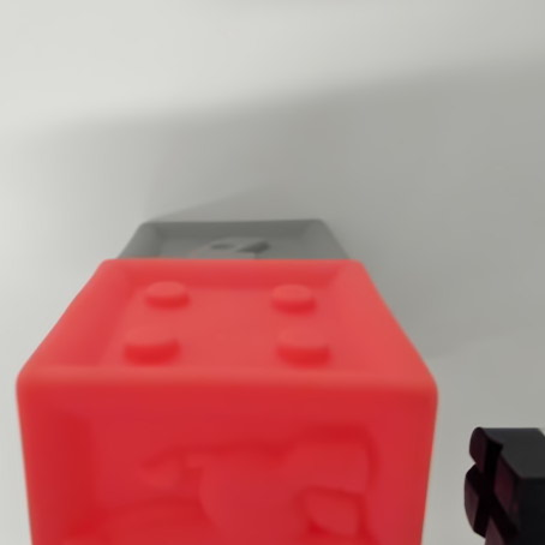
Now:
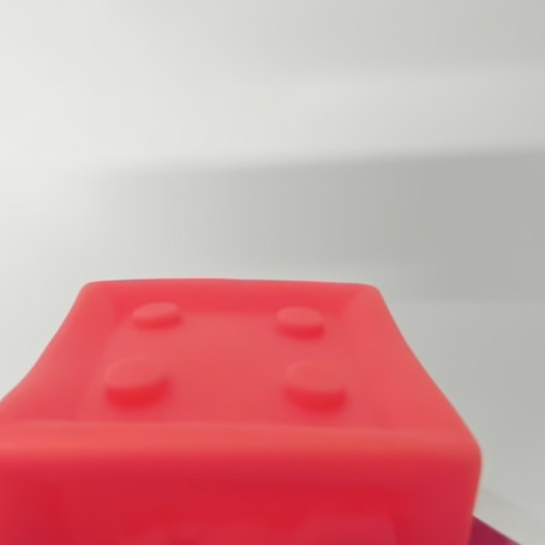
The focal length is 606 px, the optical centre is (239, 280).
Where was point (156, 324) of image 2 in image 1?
moved
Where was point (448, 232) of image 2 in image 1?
out of view
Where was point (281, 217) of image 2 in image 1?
out of view
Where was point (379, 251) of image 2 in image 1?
out of view
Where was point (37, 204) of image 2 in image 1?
out of view
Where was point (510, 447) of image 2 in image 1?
out of view
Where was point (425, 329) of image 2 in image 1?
out of view
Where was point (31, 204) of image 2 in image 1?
out of view
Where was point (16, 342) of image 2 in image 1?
out of view
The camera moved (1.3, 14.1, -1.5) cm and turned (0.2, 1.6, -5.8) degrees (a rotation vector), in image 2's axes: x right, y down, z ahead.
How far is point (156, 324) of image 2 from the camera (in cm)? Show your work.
Match in image 1: it moved, so can't triangulate
Depth ≈ 9.7 cm
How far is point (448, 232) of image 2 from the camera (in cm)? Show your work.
Match in image 1: out of view, so can't triangulate
Depth ≈ 23.6 cm
